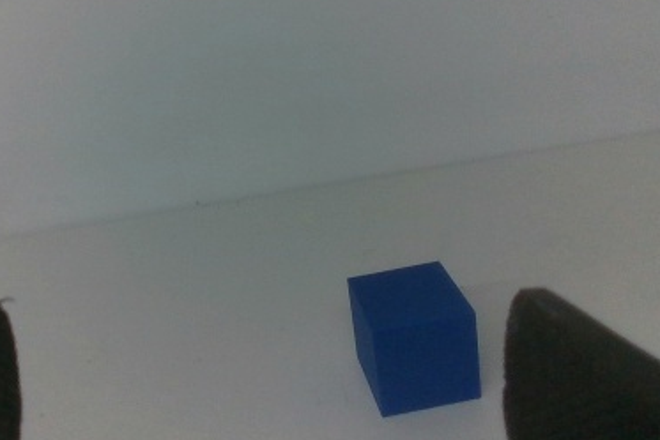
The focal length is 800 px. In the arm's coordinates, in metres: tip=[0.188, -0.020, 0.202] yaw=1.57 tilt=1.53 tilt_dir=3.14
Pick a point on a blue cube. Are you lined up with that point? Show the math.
Blue cube: at (414, 315)
Spot straight below the gripper: below the picture
Gap right in the picture ≈ 0.064 m
Gap up in the picture ≈ 0.220 m
Picture right, in the arm's axes = (cos(yaw), sin(yaw)) = (cos(1.57), sin(1.57)) = (0.001, 1.000)
Picture up, in the arm's axes = (-sin(yaw), cos(yaw)) = (-1.000, 0.001)
Move = gap right * picture right + gap up * picture up = 0.064 * (0.001, 1.000) + 0.220 * (-1.000, 0.001) = (-0.220, 0.064) m
New position = tip + move = (0.188, -0.020) + (-0.220, 0.064) = (-0.032, 0.044) m
Length of the move = sqrt((-0.220)^2 + 0.064^2) = 0.229 m
Lined up (within 0.02 m)? 0.229 >= 0.02, so no
